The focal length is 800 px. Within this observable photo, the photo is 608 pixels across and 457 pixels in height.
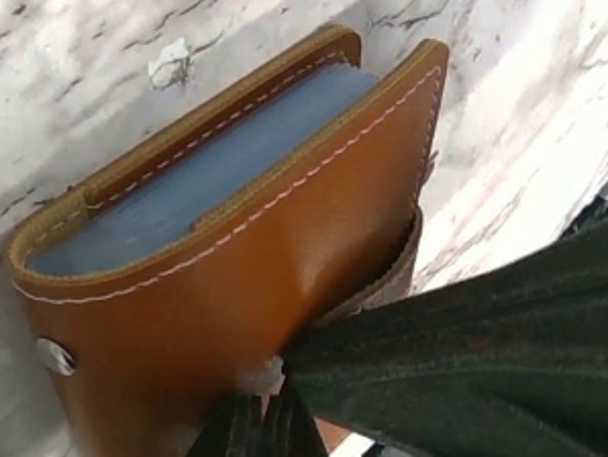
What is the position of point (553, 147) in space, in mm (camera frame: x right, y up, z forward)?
(90, 28, 292)

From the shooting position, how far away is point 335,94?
131mm

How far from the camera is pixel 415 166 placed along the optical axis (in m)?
0.146

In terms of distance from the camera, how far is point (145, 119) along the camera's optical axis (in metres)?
0.115

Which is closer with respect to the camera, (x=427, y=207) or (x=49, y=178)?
(x=49, y=178)

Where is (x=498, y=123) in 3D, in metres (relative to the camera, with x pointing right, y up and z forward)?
(0.056, 0.030, 0.233)

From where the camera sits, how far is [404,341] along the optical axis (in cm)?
13.5

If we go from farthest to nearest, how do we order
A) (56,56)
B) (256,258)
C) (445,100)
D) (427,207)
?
(427,207) → (445,100) → (256,258) → (56,56)

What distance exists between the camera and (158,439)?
5.13 inches

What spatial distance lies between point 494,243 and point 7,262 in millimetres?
223

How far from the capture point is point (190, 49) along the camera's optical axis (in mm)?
116

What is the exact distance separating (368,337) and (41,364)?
5.5 cm

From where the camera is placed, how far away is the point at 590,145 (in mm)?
336

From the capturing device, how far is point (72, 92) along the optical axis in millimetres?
102

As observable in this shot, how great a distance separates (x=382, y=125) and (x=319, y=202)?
1.6cm

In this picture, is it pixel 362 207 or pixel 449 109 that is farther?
pixel 449 109

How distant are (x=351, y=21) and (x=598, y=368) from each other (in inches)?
2.86

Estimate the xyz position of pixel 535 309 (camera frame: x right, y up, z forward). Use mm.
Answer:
(37, -13, 126)

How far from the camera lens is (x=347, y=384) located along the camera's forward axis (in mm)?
139

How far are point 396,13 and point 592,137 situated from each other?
0.661 feet

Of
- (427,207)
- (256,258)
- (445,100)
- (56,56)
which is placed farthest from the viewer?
(427,207)
